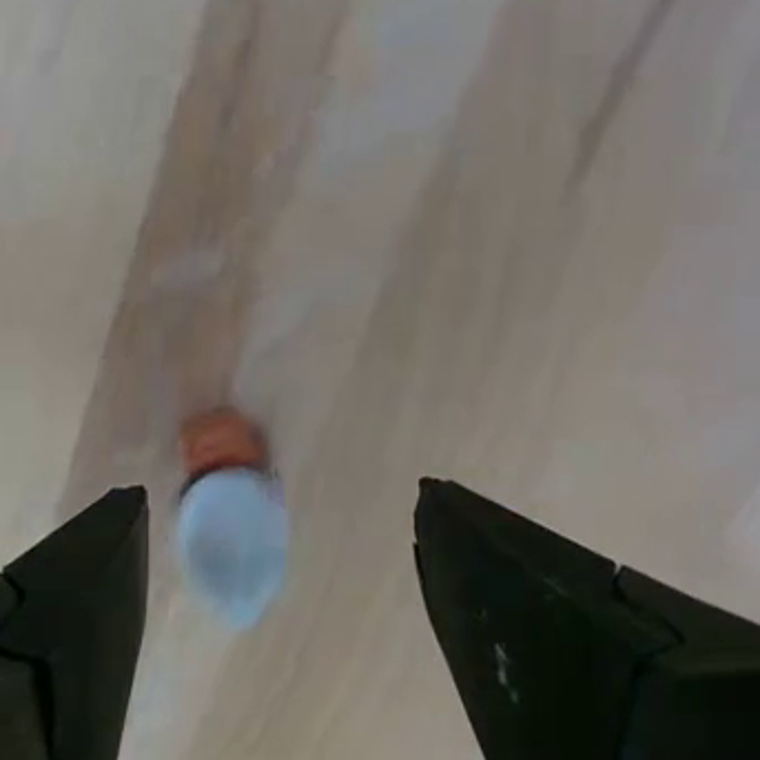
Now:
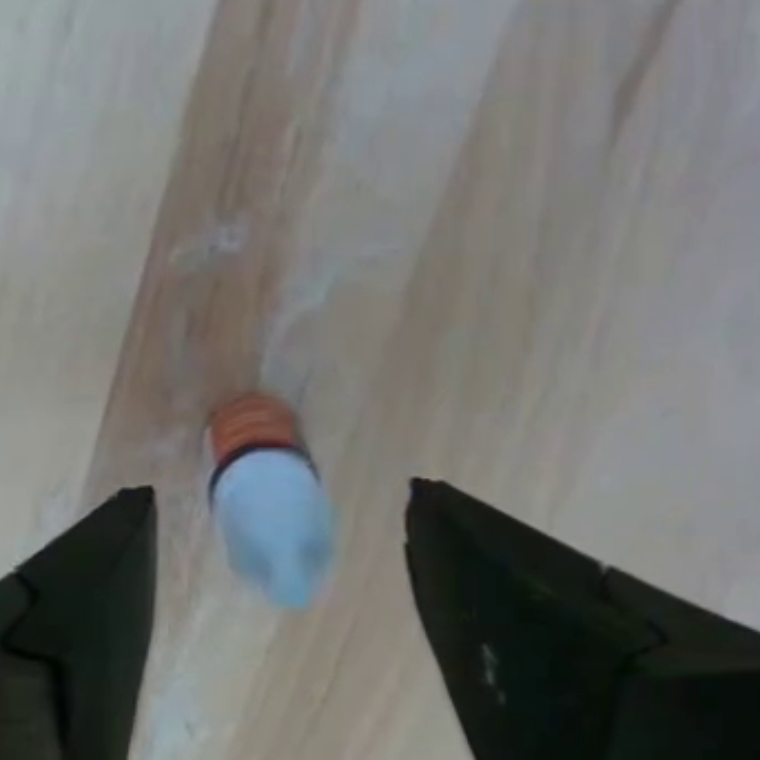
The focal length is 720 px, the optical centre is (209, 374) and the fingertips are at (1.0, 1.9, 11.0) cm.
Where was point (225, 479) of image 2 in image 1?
[191, 495]
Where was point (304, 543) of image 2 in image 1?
[261, 560]
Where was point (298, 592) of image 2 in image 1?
[253, 605]
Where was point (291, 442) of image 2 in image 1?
[256, 459]
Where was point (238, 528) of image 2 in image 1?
[199, 543]
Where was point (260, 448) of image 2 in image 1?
[225, 466]
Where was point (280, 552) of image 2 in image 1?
[237, 568]
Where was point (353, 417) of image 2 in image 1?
[317, 436]
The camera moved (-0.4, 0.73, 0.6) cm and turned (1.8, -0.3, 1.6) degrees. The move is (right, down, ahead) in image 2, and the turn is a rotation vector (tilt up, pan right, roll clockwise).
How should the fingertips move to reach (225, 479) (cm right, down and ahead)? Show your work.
Same point in image 1: (191, 495)
Lens distortion: small
Corrected for the turn = (191, 495) rotated by (-1.8, 0.3, -1.6) degrees = (198, 519)
Shift in y = 519 - 479 = 40 px
Pixels from centre = 519 - 374 = 145 px
Depth = (focal length * move down - pixels from centre * move ahead) / shift = (720 * 0.73 - 145 * 0.6) / 40 = (525.6 - 87) / 40 = 438.6 / 40 = 11.0 cm
Right of the camera = (x - centre x) * depth / focal length = (225 - 209) * 11.0 / 720 = 0.2 cm
Down from the camera = (y - centre y) * depth / focal length = (479 - 374) * 11.0 / 720 = 1.6 cm
Offset = (right, down, depth) - fingertips = (0.2, 1.6, 11.0) - (1.0, 1.9, 11.0) = (-0.8, -0.3, 0.0) cm
Between the fingers? yes
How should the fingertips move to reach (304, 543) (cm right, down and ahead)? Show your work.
Same point in image 1: (261, 560)
Lens distortion: small
Corrected for the turn = (261, 560) rotated by (-1.8, 0.3, -1.6) degrees = (271, 583)
Shift in y = 583 - 543 = 40 px
Pixels from centre = 583 - 374 = 209 px
Depth = (focal length * move down - pixels from centre * move ahead) / shift = (720 * 0.73 - 209 * 0.6) / 40 = (525.6 - 125.4) / 40 = 400.2 / 40 = 10.0 cm
Right of the camera = (x - centre x) * depth / focal length = (304 - 209) * 10.0 / 720 = 1.3 cm
Down from the camera = (y - centre y) * depth / focal length = (543 - 374) * 10.0 / 720 = 2.3 cm
Offset = (right, down, depth) - fingertips = (1.3, 2.3, 10.0) - (1.0, 1.9, 11.0) = (0.3, 0.4, -1.0) cm
Between the fingers? yes
